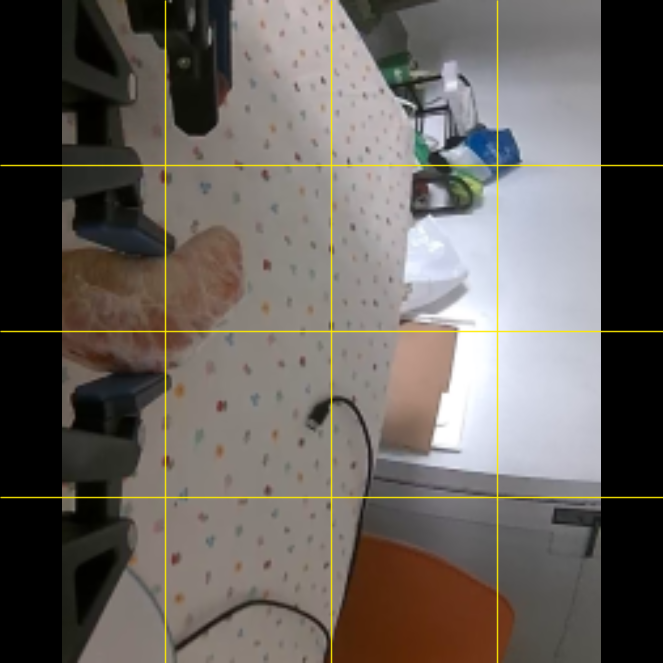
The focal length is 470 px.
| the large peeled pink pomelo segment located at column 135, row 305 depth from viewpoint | 118 millimetres |
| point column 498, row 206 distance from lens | 1784 millimetres |
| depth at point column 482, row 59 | 2069 millimetres |
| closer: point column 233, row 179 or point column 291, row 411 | point column 233, row 179 |
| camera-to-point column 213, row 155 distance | 241 millimetres |
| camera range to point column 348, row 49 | 386 millimetres |
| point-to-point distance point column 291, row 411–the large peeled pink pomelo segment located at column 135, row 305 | 202 millimetres |
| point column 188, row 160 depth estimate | 225 millimetres |
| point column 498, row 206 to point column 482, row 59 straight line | 950 millimetres |
